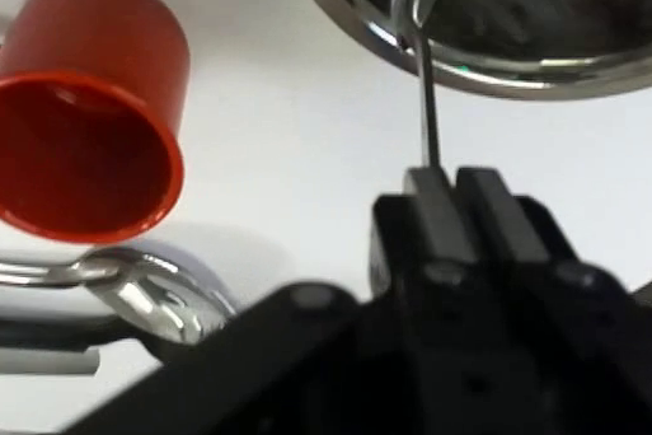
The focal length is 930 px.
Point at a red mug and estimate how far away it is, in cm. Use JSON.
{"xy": [61, 129], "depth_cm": 41.1}
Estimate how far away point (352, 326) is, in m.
0.118
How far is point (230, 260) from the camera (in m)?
0.505
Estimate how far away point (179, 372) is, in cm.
10.7
